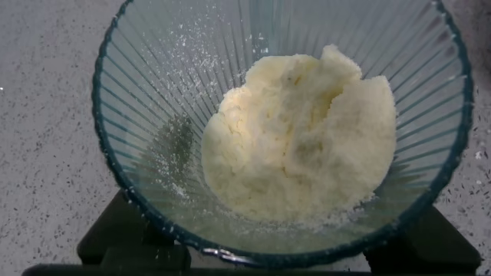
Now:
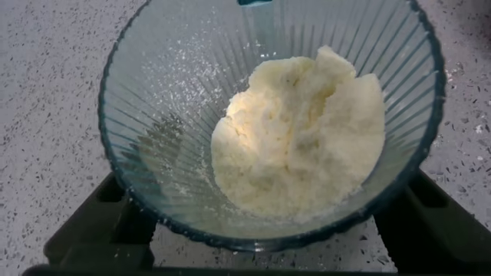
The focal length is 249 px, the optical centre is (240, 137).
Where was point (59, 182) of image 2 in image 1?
[88, 188]
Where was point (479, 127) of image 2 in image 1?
[479, 154]
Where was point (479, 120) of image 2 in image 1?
[479, 147]
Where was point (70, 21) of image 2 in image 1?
[98, 36]
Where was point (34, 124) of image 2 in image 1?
[65, 132]
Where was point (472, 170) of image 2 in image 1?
[471, 193]
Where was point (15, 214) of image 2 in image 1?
[47, 216]
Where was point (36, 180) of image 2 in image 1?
[67, 185]
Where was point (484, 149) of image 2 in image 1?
[483, 174]
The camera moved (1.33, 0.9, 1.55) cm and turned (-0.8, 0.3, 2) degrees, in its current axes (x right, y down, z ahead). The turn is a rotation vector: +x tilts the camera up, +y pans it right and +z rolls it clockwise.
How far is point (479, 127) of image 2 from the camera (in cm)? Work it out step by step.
Match in image 1: (479, 154)
Lens distortion: small
Without the rotation = (479, 154) rotated by (0.8, -0.3, -2) degrees = (477, 142)
Disparity in y = 142 - 127 = 15 px
Pixels from centre = 142 - 137 = 5 px
Depth = (focal length * move down - pixels from centre * move ahead) / disparity = (249 * 0.9 - 5 * 1.55) / 15 = (224.1 - 7.75) / 15 = 216.35 / 15 = 14.4 cm
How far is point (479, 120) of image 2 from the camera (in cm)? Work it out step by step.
Match in image 1: (479, 147)
Lens distortion: small
Without the rotation = (479, 147) rotated by (0.8, -0.3, -2) degrees = (477, 135)
Disparity in y = 135 - 120 = 15 px
Pixels from centre = 135 - 137 = -2 px
Depth = (focal length * move down - pixels from centre * move ahead) / disparity = (249 * 0.9 - (-2) * 1.55) / 15 = (224.1 - (-3.1)) / 15 = 227.2 / 15 = 15.1 cm
